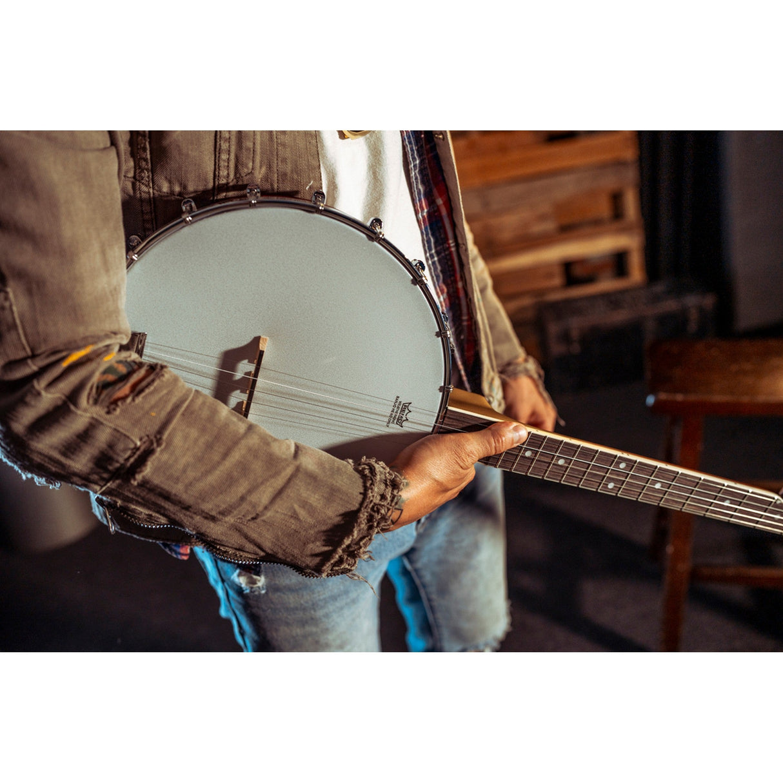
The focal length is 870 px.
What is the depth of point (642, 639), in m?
1.20
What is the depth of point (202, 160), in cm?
73.3
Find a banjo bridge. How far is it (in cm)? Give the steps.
Location: (253, 376)
Opposite edges: (244, 416), (264, 337)
Size in pixels = √((264 − 244)² + (416 − 337)²) = 81 px
Real size ≈ 7.3 cm
Distance from the camera = focal length × real size ÷ size in pixels = 870 × 7.3 ÷ 81 = 78.4 cm
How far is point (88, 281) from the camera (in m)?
0.67
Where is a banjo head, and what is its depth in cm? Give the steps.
Location: (304, 318)
Opposite edges: (138, 247), (446, 398)
Size in pixels = √((446 − 138)² + (398 − 247)²) = 343 px
Real size ≈ 30.6 cm
Distance from the camera = focal length × real size ÷ size in pixels = 870 × 30.6 ÷ 343 = 77.6 cm
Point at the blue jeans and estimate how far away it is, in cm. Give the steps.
Location: (416, 568)
Opposite edges: (223, 615), (505, 559)
Size in pixels = √((505 − 223)² + (615 − 559)²) = 288 px
Real size ≈ 31.2 cm
Distance from the camera = focal length × real size ÷ size in pixels = 870 × 31.2 ÷ 288 = 94.2 cm
